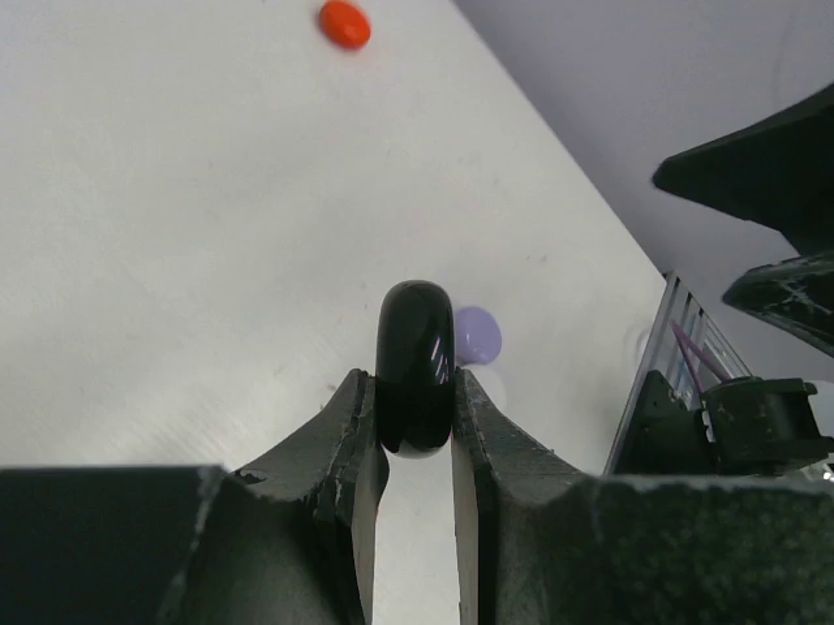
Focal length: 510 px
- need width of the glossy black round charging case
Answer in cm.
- Roughly 2.0 cm.
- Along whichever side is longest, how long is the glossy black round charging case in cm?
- Roughly 4.4 cm.
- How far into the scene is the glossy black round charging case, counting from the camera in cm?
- Roughly 12.4 cm.
